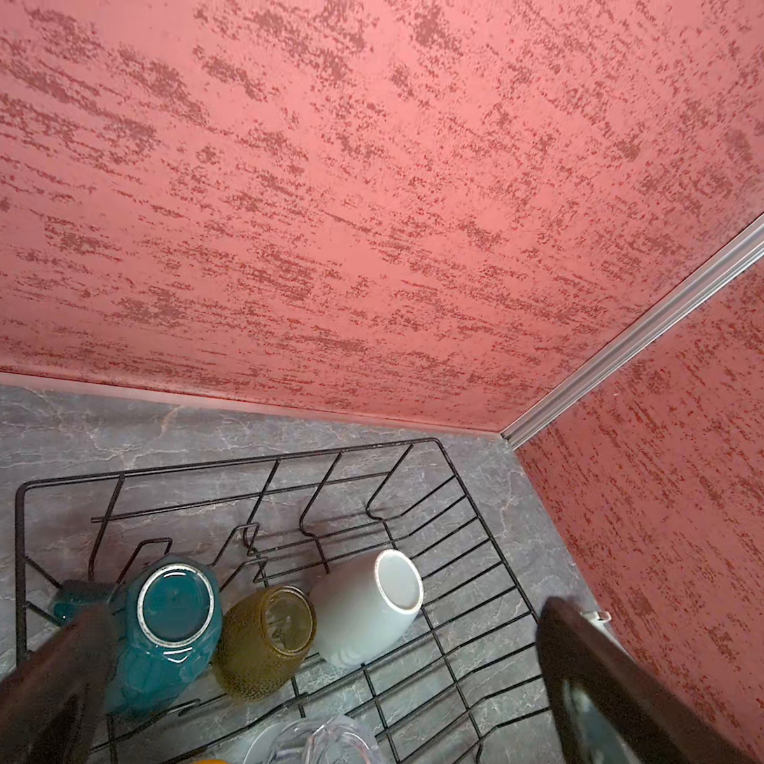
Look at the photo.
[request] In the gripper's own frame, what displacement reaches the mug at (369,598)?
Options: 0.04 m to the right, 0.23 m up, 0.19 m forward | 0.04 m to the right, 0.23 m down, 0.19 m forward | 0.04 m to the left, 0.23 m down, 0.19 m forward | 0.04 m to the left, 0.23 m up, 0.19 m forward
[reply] 0.04 m to the right, 0.23 m down, 0.19 m forward
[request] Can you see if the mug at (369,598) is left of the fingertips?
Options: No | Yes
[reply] No
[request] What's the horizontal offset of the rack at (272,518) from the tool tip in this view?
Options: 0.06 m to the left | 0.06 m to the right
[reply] 0.06 m to the left
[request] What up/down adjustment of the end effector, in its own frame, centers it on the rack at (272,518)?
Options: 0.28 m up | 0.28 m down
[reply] 0.28 m down
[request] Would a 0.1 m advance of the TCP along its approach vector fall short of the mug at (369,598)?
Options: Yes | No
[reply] Yes
